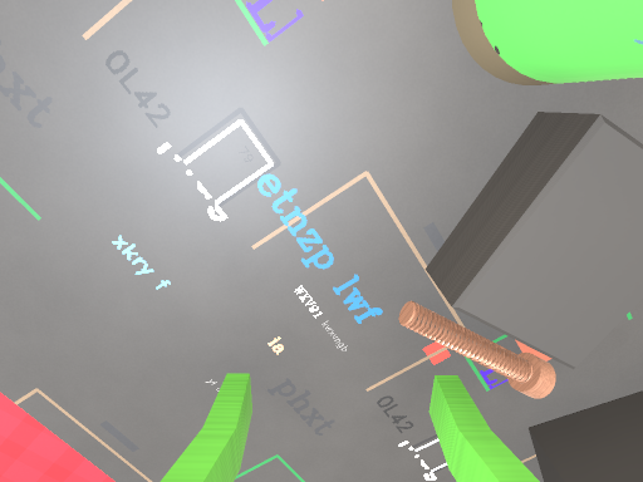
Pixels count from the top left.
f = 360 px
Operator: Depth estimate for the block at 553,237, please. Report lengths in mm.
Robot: 100 millimeters.
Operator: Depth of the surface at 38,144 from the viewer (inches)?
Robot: 4.5 inches.
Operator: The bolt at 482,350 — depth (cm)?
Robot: 13.4 centimeters.
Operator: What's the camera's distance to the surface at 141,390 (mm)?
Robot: 151 millimeters.
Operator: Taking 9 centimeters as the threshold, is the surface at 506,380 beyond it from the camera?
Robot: Yes.
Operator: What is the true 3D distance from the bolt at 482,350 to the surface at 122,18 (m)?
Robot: 0.159 meters.
